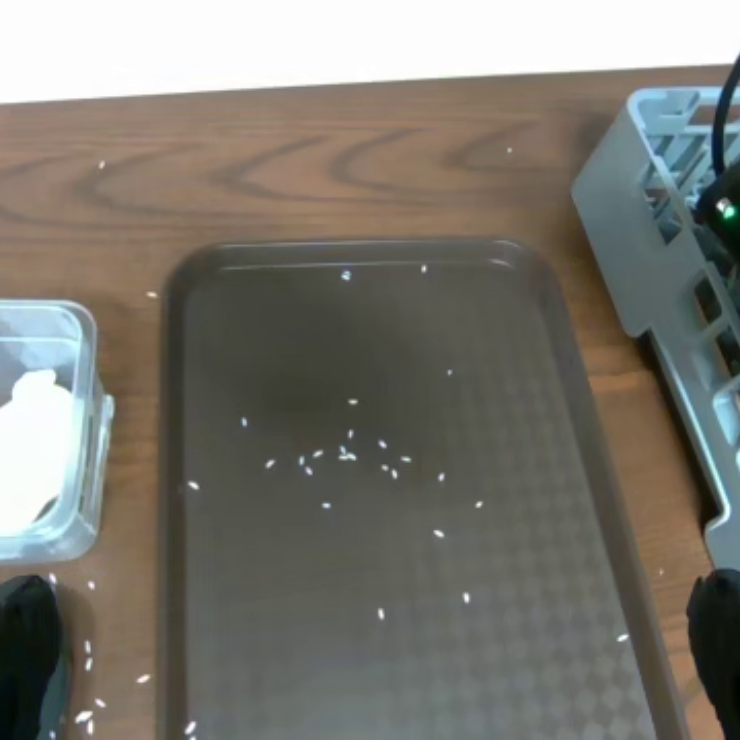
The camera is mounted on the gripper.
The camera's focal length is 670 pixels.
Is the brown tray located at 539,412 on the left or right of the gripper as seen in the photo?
right
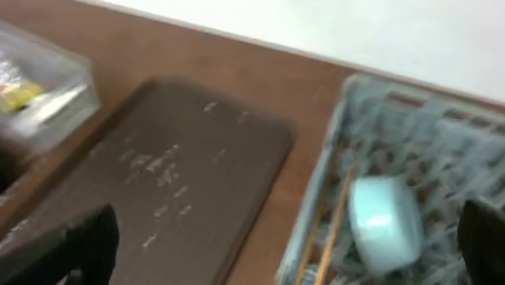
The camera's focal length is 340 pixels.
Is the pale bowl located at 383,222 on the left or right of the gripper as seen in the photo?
right
